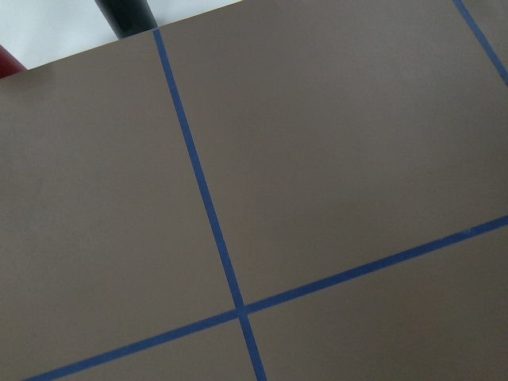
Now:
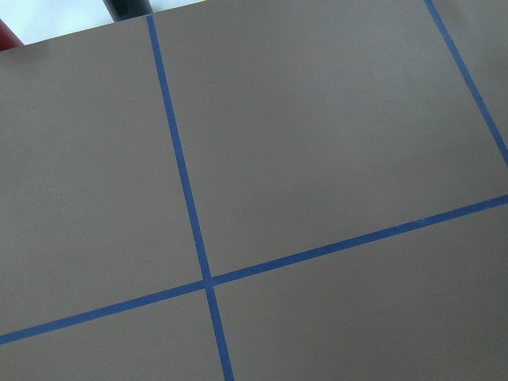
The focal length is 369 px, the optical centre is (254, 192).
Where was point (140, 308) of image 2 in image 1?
[170, 344]
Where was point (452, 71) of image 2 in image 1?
[485, 65]
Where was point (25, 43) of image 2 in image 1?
[27, 67]
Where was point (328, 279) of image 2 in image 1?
[370, 300]
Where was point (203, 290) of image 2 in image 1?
[237, 320]
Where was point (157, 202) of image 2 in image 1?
[180, 228]
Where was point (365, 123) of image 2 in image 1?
[396, 128]
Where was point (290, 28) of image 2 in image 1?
[306, 31]
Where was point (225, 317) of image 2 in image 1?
[263, 348]
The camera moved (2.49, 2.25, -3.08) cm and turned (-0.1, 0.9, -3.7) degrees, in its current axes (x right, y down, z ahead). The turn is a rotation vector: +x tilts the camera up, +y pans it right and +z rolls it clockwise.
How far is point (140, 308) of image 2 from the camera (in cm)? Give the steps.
In image 1: (170, 344)
Lens distortion: small
With the camera's turn undone = (170, 344) rotated by (0.1, -0.9, 3.7) degrees = (154, 338)
Shift in y = 338 − 308 = 30 px
Pixels from centre = 338 − 192 = 146 px
Depth = (focal length × move down − pixels from centre × move ahead) / shift = (369 × 2.25 − 146 × (-3.08)) / 30 = (830.25 − (-449.68)) / 30 = 1279.93 / 30 = 42.7 cm
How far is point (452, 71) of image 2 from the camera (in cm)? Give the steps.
In image 1: (485, 65)
Lens distortion: small
With the camera's turn undone = (485, 65) rotated by (0.1, -0.9, 3.7) degrees = (485, 80)
Shift in x = 485 − 452 = 33 px
Pixels from centre = 485 − 254 = 231 px
Depth = (focal length × move right − pixels from centre × move ahead) / shift = (369 × 2.49 − 231 × (-3.08)) / 33 = (918.81 − (-711.48)) / 33 = 1630.29 / 33 = 49.4 cm
